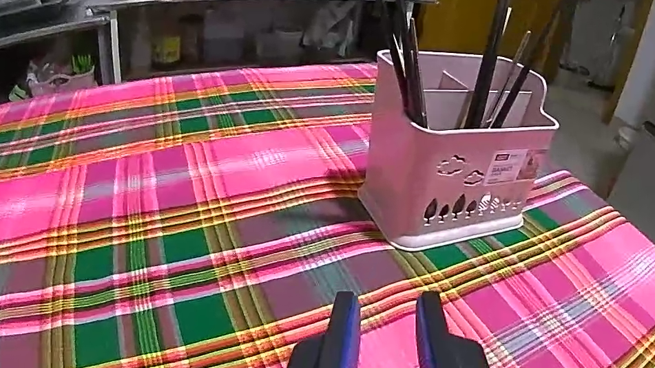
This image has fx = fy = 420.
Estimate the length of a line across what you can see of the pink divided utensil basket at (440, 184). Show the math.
Real size ≈ 15.9 cm
Edges: (370, 142), (544, 167)
Apparent size = √((544 - 370)² + (167 - 142)²) = 176 px
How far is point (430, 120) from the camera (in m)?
0.343
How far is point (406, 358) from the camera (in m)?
0.264
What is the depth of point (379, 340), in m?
0.273
